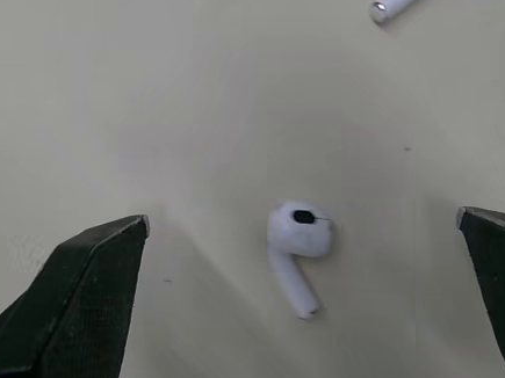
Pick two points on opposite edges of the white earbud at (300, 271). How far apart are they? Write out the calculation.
Physical size: about 2.8 cm
Endpoints: (300, 203), (300, 317)
Size in the image = 317 - 203 = 114 px
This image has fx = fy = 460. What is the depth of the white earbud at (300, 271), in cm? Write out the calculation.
Distance = focal length * physical size / size in the image = 460 * 2.8 / 114 = 11.3 cm
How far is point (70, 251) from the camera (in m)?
0.073
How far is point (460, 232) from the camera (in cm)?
11.4
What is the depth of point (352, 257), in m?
0.115
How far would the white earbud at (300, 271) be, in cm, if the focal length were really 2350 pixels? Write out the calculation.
Distance = focal length * physical size / size in the image = 2350 * 2.8 / 114 = 57.7 cm
